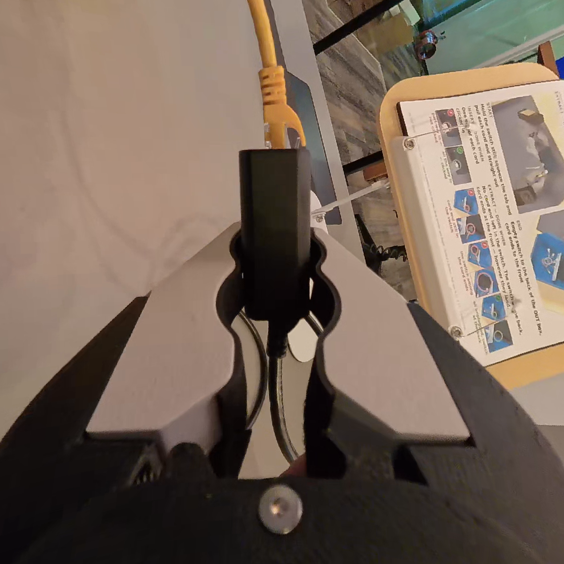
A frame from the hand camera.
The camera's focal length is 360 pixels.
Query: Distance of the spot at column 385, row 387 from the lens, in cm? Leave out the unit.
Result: 7.3
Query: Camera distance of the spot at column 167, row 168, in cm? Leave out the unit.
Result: 32.5
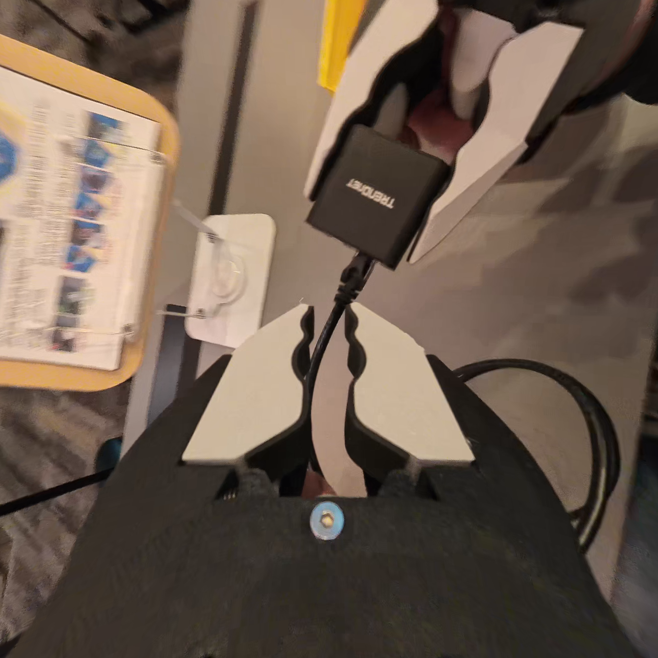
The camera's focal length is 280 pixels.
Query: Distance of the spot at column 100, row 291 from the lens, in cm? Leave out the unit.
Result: 30.2
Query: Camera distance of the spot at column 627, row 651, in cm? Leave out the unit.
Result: 3.9
